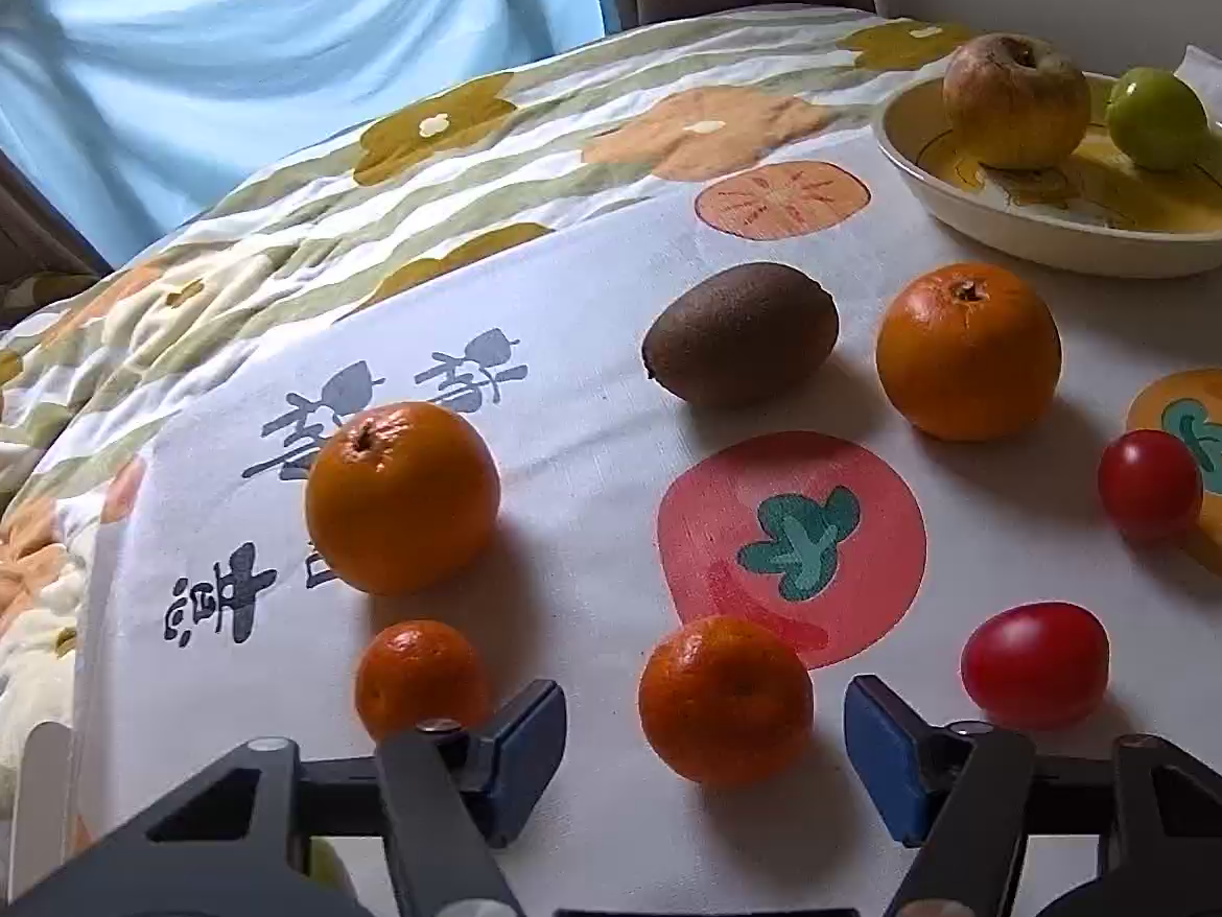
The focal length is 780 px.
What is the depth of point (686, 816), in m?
0.176
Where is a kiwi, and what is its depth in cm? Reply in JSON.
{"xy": [745, 334], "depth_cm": 24.5}
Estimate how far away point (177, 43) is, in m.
1.032
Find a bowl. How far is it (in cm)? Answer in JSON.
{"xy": [1058, 231], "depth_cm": 25.1}
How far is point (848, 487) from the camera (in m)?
0.233
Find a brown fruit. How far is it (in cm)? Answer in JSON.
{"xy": [1017, 103], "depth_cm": 29.1}
